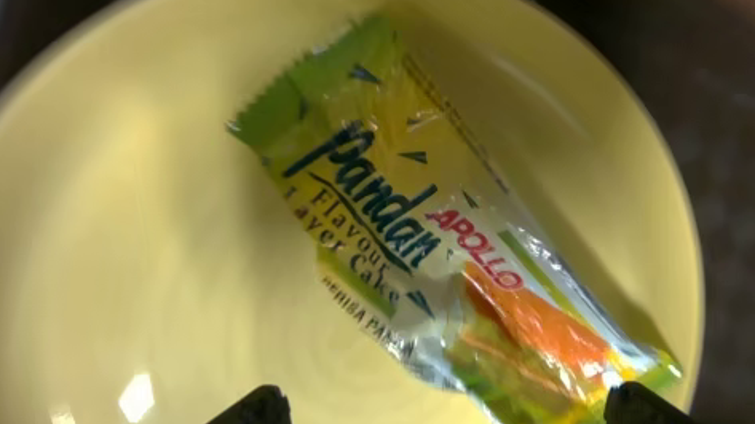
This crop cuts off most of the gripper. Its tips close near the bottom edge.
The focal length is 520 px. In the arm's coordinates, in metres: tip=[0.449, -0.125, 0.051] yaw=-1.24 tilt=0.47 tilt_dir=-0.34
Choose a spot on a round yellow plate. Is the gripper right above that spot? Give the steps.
Round yellow plate: pixel (120, 260)
Spot straight below the gripper: (395, 348)
Gap right in the picture ~ -0.064 m
Gap up in the picture ~ 0.022 m
Picture right, in the arm's axes = (cos(yaw), sin(yaw)) = (cos(-1.24), sin(-1.24)) = (0.325, -0.946)
Picture up, in the arm's axes = (-sin(yaw), cos(yaw)) = (0.946, 0.325)
Move = gap right * picture right + gap up * picture up = -0.064 * (0.325, -0.946) + 0.022 * (0.946, 0.325) = (0.000, 0.068) m
Target = tip + move = (0.449, -0.125) + (0.000, 0.068) = (0.449, -0.057) m
Length of the move = sqrt(0.000**2 + 0.068**2) = 0.068 m
Lined up (within 0.02 m)? 0.068 >= 0.02, so no
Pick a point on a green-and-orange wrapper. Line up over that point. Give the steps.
Green-and-orange wrapper: pixel (441, 286)
Spot straight below the gripper: (395, 348)
Gap right in the picture ~ 0.012 m
Gap up in the picture ~ 0.015 m
Picture right, in the arm's axes = (cos(yaw), sin(yaw)) = (cos(-1.24), sin(-1.24)) = (0.325, -0.946)
Picture up, in the arm's axes = (-sin(yaw), cos(yaw)) = (0.946, 0.325)
Move = gap right * picture right + gap up * picture up = 0.012 * (0.325, -0.946) + 0.015 * (0.946, 0.325) = (0.018, -0.006) m
Target = tip + move = (0.449, -0.125) + (0.018, -0.006) = (0.467, -0.131) m
Length of the move = sqrt(0.018**2 + (-0.006)**2) = 0.019 m
Lined up to begin with (within 0.02 m)? 0.019 < 0.02, so yes
